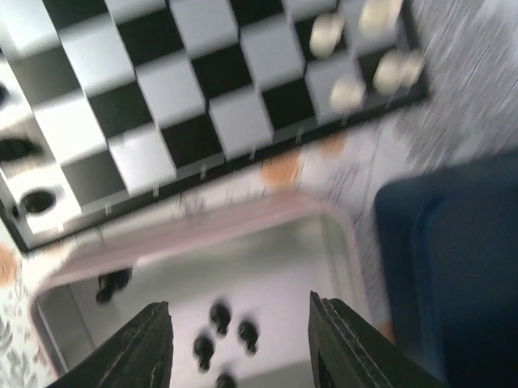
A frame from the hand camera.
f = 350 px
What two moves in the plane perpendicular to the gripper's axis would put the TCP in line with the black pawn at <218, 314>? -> Left by 0.021 m, down by 0.109 m.
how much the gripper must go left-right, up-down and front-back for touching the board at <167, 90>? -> Left by 0.050 m, up by 0.040 m, forward by 0.140 m.
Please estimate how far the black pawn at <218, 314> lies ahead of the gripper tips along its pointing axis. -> Approx. 0.114 m.
